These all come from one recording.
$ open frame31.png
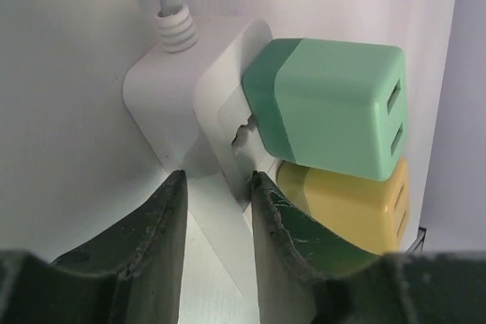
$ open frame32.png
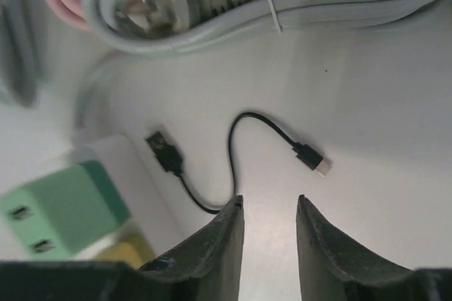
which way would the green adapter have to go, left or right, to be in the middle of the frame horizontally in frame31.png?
Left.

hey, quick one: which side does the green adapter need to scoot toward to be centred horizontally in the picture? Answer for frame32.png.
Right.

